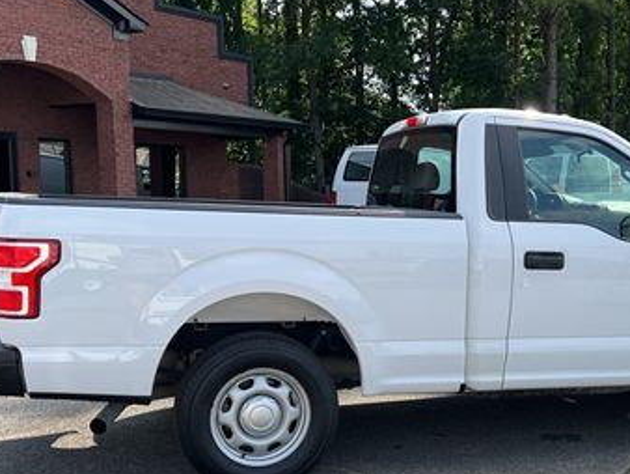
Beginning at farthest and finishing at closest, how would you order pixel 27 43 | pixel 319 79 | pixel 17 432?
pixel 319 79, pixel 27 43, pixel 17 432

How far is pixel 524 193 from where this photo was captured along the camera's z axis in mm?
5423

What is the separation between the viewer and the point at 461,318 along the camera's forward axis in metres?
5.27

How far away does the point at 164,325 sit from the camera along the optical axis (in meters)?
4.90

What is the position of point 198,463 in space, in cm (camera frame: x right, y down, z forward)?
(-59, 115, 496)

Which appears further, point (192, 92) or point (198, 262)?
point (192, 92)

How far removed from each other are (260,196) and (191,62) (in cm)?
372

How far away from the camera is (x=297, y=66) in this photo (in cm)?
2628

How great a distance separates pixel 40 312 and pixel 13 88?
16.0 meters

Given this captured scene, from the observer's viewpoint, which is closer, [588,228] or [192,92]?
[588,228]

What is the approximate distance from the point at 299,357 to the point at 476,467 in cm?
127

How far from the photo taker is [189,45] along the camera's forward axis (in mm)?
23197

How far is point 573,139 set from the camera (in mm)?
5612

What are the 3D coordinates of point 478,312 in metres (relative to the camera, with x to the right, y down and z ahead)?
(0.89, 0.41, 5.28)

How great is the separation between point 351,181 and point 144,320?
15.4 m

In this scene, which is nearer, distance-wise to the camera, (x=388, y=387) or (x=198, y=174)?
(x=388, y=387)

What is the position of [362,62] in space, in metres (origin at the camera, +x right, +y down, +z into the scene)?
(1.39, -4.97, 28.34)

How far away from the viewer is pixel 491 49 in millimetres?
27994

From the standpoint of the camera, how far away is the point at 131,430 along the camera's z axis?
6431 mm

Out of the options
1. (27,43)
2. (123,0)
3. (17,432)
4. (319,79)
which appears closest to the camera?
(17,432)

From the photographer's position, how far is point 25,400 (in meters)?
7.50

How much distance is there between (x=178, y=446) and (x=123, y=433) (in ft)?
1.66

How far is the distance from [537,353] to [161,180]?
1892cm
